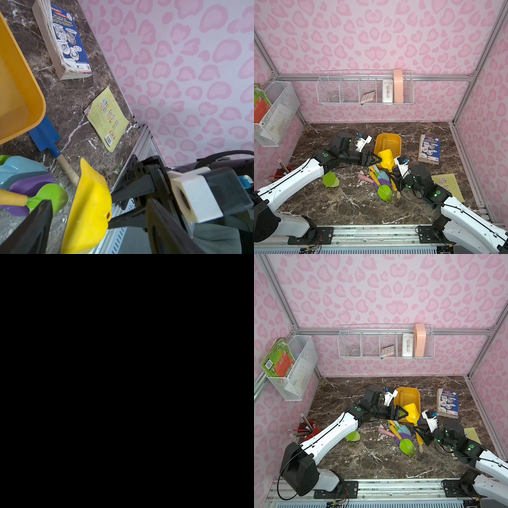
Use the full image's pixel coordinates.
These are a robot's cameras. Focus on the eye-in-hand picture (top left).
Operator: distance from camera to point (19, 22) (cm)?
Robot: around 31.1 centimeters
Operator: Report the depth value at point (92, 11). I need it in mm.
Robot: around 611 millimeters
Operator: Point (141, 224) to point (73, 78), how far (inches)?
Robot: around 15.5 inches
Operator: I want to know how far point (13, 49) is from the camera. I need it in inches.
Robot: around 9.4 inches
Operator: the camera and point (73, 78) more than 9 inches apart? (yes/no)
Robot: yes
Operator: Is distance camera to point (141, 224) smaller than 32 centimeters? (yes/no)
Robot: yes
